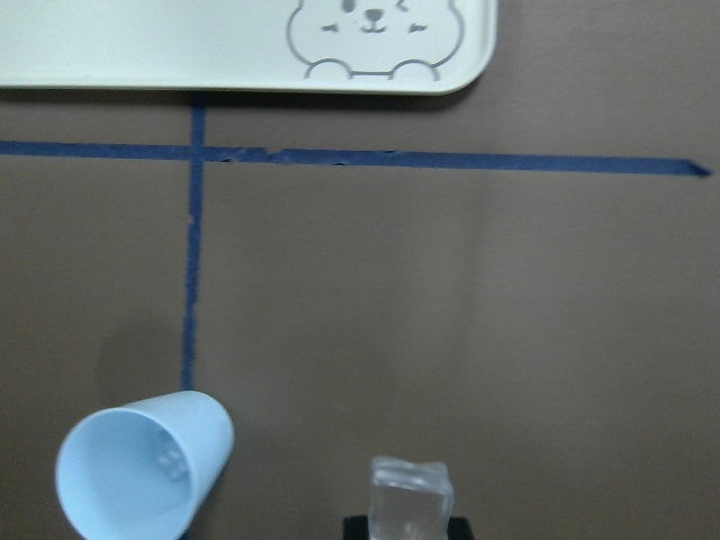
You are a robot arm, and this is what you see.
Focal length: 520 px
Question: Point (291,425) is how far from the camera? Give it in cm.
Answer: Relative to the camera, point (291,425) sits at a depth of 34.1 cm.

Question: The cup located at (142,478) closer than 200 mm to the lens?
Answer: no

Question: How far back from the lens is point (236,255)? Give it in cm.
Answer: The distance from the camera to point (236,255) is 34.4 cm.

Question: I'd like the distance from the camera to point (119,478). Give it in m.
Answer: The estimated depth of point (119,478) from the camera is 0.314 m.

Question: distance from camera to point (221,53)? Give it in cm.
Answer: The distance from the camera to point (221,53) is 34.3 cm.

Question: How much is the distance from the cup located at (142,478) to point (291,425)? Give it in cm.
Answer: Point (291,425) lies at a distance from the cup located at (142,478) of about 9.8 cm.

